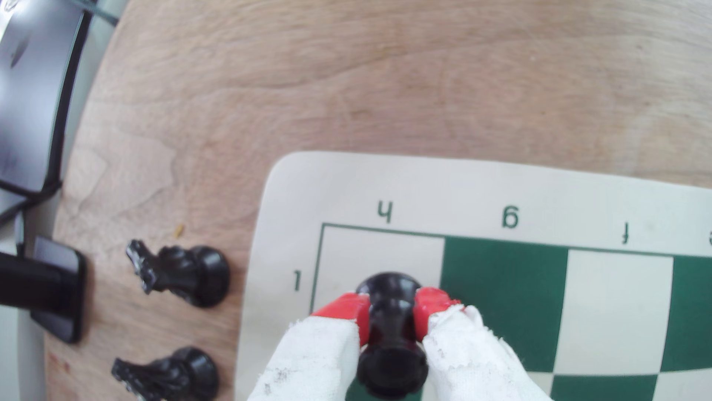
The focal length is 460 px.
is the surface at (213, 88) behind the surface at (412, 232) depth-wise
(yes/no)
Yes

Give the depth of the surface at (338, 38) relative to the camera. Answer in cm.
Judging by eye, the surface at (338, 38) is 15.8 centimeters from the camera.

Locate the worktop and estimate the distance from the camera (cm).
(346, 77), 15.4 centimeters

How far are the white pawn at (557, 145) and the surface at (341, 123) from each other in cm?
I'd need a view that shows the white pawn, and this one doesn't.

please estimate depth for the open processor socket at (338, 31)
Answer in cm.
I'd need a view that shows the open processor socket, and this one doesn't.

